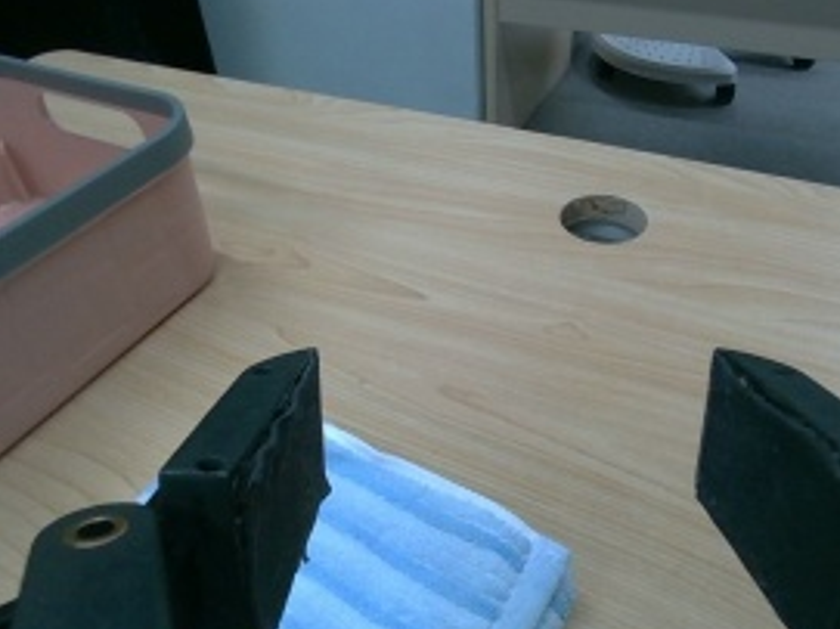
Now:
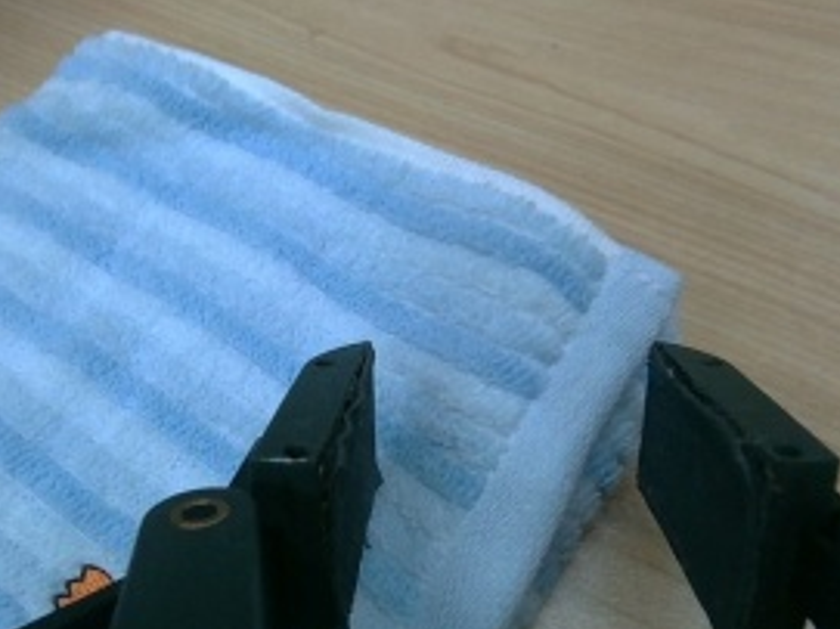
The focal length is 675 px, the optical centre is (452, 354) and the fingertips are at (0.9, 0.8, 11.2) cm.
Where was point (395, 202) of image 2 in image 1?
[419, 507]
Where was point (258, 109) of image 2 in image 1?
[341, 450]
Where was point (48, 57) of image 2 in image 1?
[197, 396]
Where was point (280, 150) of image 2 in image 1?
[353, 473]
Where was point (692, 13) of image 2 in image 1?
[589, 369]
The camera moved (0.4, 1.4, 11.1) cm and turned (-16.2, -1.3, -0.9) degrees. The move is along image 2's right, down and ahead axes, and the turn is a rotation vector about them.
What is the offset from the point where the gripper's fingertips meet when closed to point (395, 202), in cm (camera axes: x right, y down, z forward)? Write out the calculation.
Same point in image 1: (419, 507)
Lens distortion: small
Corrected for the turn = (419, 507) rotated by (16.2, 1.3, 0.9) degrees = (434, 313)
Parallax in y = 313 - 202 = 111 px
Pixels from centre = 313 - 354 = -41 px
Depth = (focal length * move down - pixels from centre * move ahead) / parallax = (675 * 1.4 - (-41) * 11.1) / 111 = (945 - (-455.1)) / 111 = 1400.1 / 111 = 12.6 cm
Right of the camera = (x - centre x) * depth / focal length = (395 - 452) * 12.6 / 675 = -1.1 cm
Down from the camera = (y - centre y) * depth / focal length = (202 - 354) * 12.6 / 675 = -2.8 cm
From the fingertips = (right, down, depth) - fingertips = (-1.1, -2.8, 12.6) - (0.9, 0.8, 11.2) = (-2.0, -3.6, 1.4) cm
Between the fingers? no
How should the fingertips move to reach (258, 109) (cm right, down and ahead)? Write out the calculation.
Same point in image 1: (341, 450)
Lens distortion: small
Corrected for the turn = (341, 450) rotated by (16.2, 1.3, 0.9) degrees = (357, 256)
Parallax in y = 256 - 109 = 147 px
Pixels from centre = 256 - 354 = -98 px
Depth = (focal length * move down - pixels from centre * move ahead) / parallax = (675 * 1.4 - (-98) * 11.1) / 147 = (945 - (-1087.8)) / 147 = 2032.8 / 147 = 13.8 cm
Right of the camera = (x - centre x) * depth / focal length = (258 - 452) * 13.8 / 675 = -4.0 cm
Down from the camera = (y - centre y) * depth / focal length = (109 - 354) * 13.8 / 675 = -5.0 cm
From the fingertips = (right, down, depth) - fingertips = (-4.0, -5.0, 13.8) - (0.9, 0.8, 11.2) = (-4.9, -5.8, 2.6) cm
Between the fingers? no
